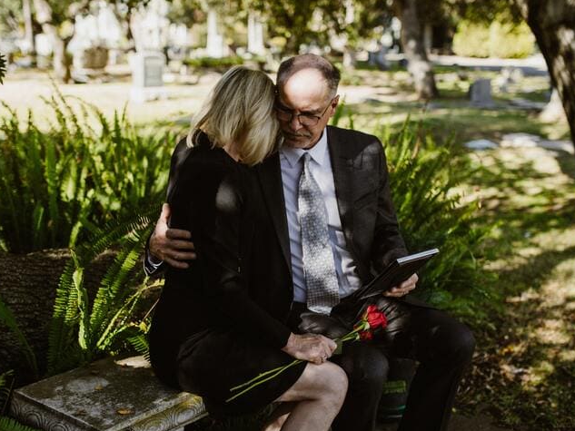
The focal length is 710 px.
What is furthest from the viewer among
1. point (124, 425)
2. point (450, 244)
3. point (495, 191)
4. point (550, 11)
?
point (495, 191)

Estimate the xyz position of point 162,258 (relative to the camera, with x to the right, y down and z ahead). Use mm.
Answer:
(-501, 170, 2804)

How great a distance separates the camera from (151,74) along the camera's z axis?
1827 cm

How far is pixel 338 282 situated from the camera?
3236 mm

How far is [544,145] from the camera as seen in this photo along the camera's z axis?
12.5 m

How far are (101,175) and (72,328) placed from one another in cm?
197

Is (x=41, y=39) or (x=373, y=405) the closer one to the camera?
(x=373, y=405)

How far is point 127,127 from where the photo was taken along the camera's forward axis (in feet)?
18.6

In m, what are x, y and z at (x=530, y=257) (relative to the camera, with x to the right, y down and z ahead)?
(2.33, 0.40, 6.82)

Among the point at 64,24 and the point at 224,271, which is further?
the point at 64,24

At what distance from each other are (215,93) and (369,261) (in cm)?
112

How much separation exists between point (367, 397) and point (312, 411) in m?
0.25

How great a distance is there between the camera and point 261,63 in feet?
98.6

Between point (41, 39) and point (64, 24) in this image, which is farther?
point (41, 39)

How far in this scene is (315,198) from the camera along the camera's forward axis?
319 cm

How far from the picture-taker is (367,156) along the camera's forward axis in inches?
134

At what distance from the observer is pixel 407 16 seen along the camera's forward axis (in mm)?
18882

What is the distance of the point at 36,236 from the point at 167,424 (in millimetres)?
2124

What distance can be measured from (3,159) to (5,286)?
1.73 m

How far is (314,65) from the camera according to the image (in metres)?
3.08

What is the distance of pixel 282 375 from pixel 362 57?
164ft

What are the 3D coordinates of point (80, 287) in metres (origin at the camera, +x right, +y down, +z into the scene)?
(-0.91, 0.31, 3.07)

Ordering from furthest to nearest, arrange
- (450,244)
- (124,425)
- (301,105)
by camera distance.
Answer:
(450,244) → (301,105) → (124,425)
